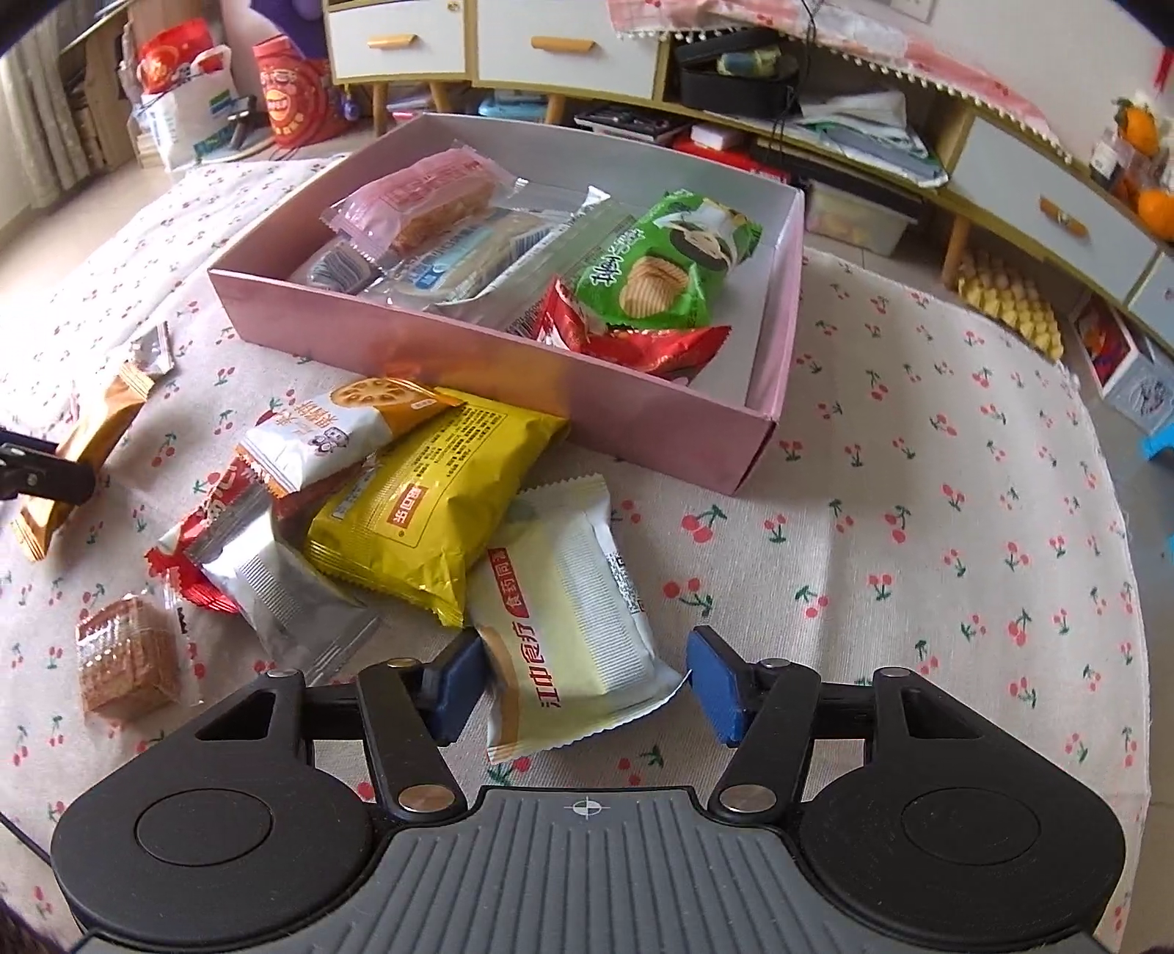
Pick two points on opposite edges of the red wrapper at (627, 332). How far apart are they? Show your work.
Real size ≈ 6.4 cm
Edges: (540, 307), (712, 357)
Apparent size = √((712 − 540)² + (357 − 307)²) = 179 px
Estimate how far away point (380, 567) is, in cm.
15.1
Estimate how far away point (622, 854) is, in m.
0.05
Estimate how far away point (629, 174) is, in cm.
28.6
